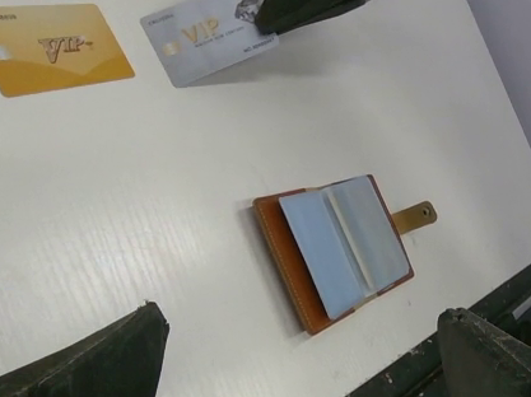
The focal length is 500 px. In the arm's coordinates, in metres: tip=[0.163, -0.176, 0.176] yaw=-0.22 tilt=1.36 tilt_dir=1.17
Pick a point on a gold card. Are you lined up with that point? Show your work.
Gold card: pixel (35, 48)
Where the gripper would land if lowered straight down: (108, 386)
Gap right in the picture: about -0.077 m
Gap up in the picture: about 0.184 m
Picture right, in the arm's axes = (cos(yaw), sin(yaw)) = (cos(-0.22), sin(-0.22)) = (0.976, -0.218)
Picture up, in the arm's axes = (-sin(yaw), cos(yaw)) = (0.218, 0.976)
Move = gap right * picture right + gap up * picture up = -0.077 * (0.976, -0.218) + 0.184 * (0.218, 0.976) = (-0.035, 0.196) m
New position = tip + move = (0.163, -0.176) + (-0.035, 0.196) = (0.128, 0.020) m
Distance to move = sqrt((-0.035)^2 + 0.196^2) = 0.199 m
Lined up (within 0.02 m)? 0.199 >= 0.02, so no
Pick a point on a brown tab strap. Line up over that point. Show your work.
Brown tab strap: pixel (417, 216)
Where the gripper would land if lowered straight down: (108, 386)
Gap right in the picture: about 0.241 m
Gap up in the picture: about 0.177 m
Picture right, in the arm's axes = (cos(yaw), sin(yaw)) = (cos(-0.22), sin(-0.22)) = (0.976, -0.218)
Picture up, in the arm's axes = (-sin(yaw), cos(yaw)) = (0.218, 0.976)
Move = gap right * picture right + gap up * picture up = 0.241 * (0.976, -0.218) + 0.177 * (0.218, 0.976) = (0.274, 0.120) m
New position = tip + move = (0.163, -0.176) + (0.274, 0.120) = (0.437, -0.056) m
Distance to move = sqrt(0.274^2 + 0.120^2) = 0.299 m
Lined up before moving (within 0.02 m)? 0.299 >= 0.02, so no
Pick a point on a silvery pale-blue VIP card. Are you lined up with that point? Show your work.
Silvery pale-blue VIP card: pixel (201, 36)
Where the gripper would land if lowered straight down: (108, 386)
Gap right in the picture: about 0.015 m
Gap up in the picture: about 0.245 m
Picture right, in the arm's axes = (cos(yaw), sin(yaw)) = (cos(-0.22), sin(-0.22)) = (0.976, -0.218)
Picture up, in the arm's axes = (-sin(yaw), cos(yaw)) = (0.218, 0.976)
Move = gap right * picture right + gap up * picture up = 0.015 * (0.976, -0.218) + 0.245 * (0.218, 0.976) = (0.068, 0.236) m
New position = tip + move = (0.163, -0.176) + (0.068, 0.236) = (0.231, 0.060) m
Distance to move = sqrt(0.068^2 + 0.236^2) = 0.246 m
Lined up (within 0.02 m)? 0.246 >= 0.02, so no
